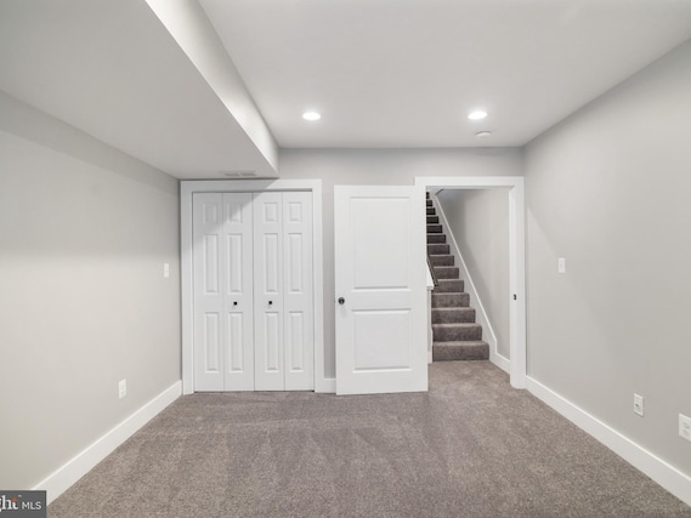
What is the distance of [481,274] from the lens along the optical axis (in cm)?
423

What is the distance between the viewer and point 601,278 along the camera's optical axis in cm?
219

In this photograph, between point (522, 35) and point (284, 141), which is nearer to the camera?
point (522, 35)

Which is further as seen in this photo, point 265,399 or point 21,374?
point 265,399

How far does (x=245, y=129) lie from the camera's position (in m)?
1.97

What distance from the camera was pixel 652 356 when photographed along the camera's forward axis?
1.83 metres

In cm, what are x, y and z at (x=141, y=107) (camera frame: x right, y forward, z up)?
(-97, 161, 73)

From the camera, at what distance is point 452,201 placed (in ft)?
17.3

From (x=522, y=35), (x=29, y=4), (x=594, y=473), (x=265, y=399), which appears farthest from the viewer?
(x=265, y=399)

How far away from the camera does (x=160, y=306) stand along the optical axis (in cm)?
283

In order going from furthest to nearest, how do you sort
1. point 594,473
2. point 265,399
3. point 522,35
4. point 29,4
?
point 265,399
point 594,473
point 522,35
point 29,4

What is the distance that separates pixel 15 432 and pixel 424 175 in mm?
3205

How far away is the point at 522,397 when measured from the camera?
9.50 ft

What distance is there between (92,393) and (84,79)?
175 cm

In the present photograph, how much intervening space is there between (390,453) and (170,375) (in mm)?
2033

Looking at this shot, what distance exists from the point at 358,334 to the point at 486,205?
2339mm

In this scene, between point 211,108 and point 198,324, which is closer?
point 211,108

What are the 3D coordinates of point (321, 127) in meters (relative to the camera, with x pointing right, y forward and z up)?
(-0.19, 2.65, 1.04)

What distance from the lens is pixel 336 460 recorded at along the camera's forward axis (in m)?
2.03

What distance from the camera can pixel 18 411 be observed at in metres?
1.58

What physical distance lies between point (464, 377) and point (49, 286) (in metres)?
3.36

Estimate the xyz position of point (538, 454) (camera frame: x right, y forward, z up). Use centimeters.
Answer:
(120, 205, -121)

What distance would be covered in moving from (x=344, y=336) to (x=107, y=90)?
93.6 inches
